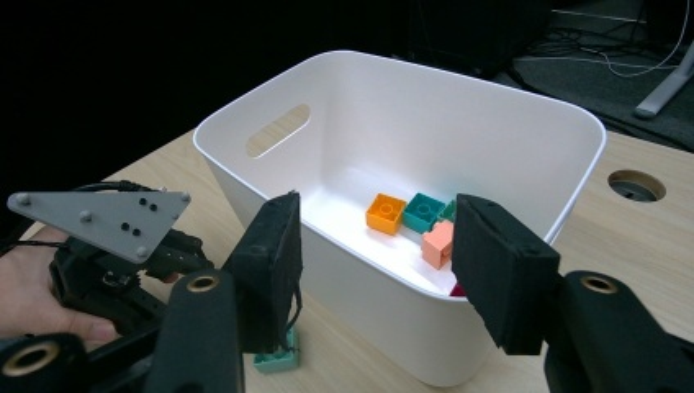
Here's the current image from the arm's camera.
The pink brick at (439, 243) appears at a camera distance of 31.0 cm.
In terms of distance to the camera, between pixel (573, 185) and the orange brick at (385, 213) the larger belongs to the orange brick at (385, 213).
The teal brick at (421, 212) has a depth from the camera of 35.7 cm.
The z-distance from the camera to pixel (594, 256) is 32.0 cm.
